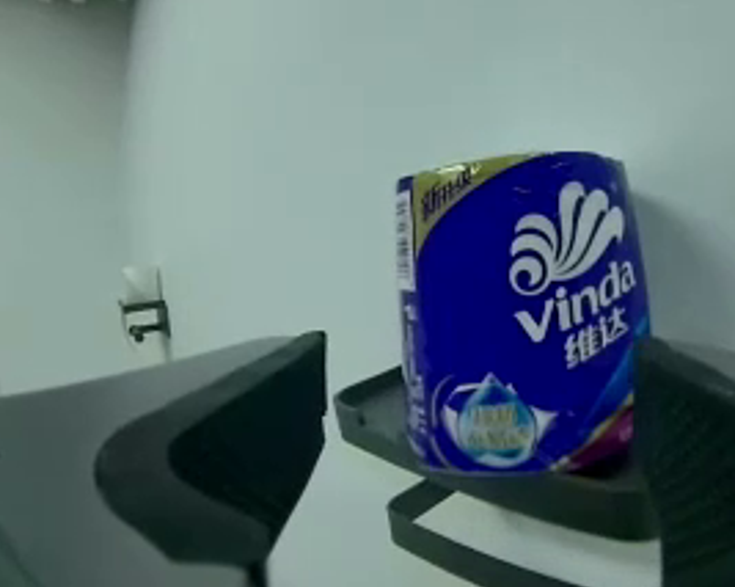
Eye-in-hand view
Give the 3D distance separating the point at (108,103) and the point at (282,318). Say it as you would aloud.
Answer: Two hundred seven centimetres.
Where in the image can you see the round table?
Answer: Round table not found.
hey which is further back, the point at (141,1) or the new roll at (524,312)
Answer: The point at (141,1).
